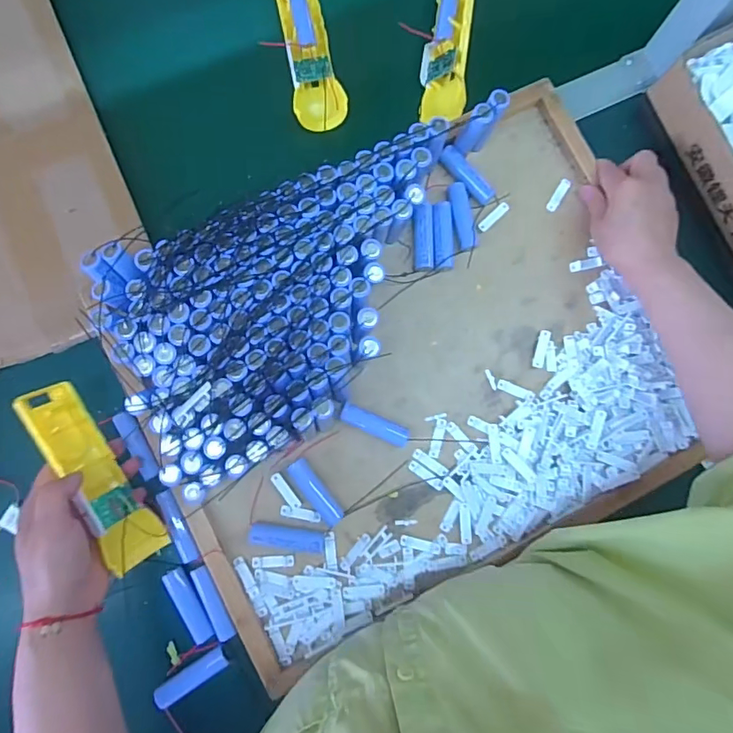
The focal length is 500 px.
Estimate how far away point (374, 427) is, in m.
0.457
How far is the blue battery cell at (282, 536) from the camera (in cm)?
44.7
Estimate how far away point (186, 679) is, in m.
0.424
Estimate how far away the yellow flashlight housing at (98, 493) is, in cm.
41.3
